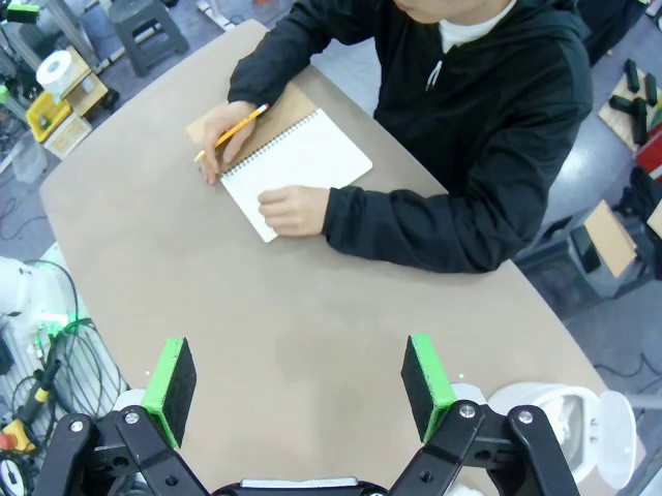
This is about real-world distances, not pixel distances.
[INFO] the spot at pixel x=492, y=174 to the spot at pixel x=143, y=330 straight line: 570 millimeters
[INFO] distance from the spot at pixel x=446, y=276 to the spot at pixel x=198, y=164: 448 millimeters
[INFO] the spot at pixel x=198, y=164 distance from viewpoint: 610 millimeters
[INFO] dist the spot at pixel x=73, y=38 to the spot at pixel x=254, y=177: 2046 millimeters
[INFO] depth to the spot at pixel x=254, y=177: 592 millimeters
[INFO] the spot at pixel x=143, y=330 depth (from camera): 543 millimeters
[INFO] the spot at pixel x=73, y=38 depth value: 1558 millimeters
